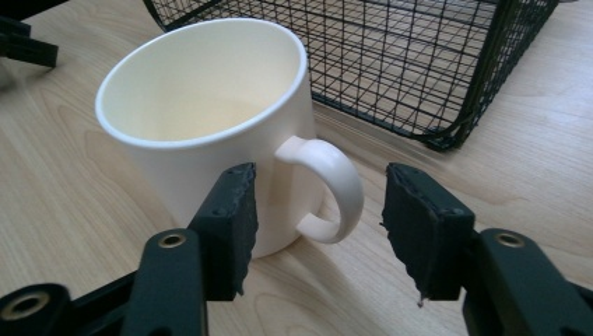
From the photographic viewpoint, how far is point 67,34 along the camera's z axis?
37.7 centimetres

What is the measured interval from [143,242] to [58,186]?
0.09m

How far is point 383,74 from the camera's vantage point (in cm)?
24.2

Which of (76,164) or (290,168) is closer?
(290,168)

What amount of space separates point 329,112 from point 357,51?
0.08 metres

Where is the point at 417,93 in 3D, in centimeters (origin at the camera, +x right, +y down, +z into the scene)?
(9.0, -5.5, 22.4)

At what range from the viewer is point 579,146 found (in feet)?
0.59

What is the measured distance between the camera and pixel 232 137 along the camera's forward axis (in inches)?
3.57

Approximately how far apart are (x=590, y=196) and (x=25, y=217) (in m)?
0.34

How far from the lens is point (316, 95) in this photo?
22.6 cm

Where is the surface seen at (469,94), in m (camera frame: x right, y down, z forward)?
(0.085, -0.036, 0.148)

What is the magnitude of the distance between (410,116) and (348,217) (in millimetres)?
137

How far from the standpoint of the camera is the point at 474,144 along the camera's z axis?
190mm

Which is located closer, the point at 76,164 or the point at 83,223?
the point at 83,223

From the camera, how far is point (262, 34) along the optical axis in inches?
5.70

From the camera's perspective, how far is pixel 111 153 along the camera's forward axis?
229 mm

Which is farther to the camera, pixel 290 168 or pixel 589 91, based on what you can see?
pixel 589 91

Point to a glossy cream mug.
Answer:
(209, 133)
